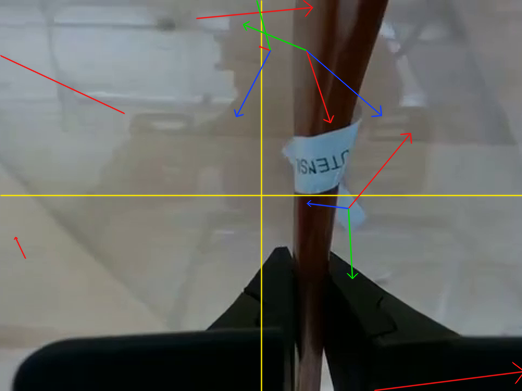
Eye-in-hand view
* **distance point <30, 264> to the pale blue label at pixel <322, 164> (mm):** 124
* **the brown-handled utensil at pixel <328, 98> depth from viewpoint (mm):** 63
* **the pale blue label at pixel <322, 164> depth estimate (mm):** 68
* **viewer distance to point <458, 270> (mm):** 134
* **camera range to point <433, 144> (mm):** 115
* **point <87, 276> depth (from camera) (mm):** 137
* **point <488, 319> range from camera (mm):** 142
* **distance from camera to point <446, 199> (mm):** 122
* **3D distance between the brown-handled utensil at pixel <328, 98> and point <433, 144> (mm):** 69
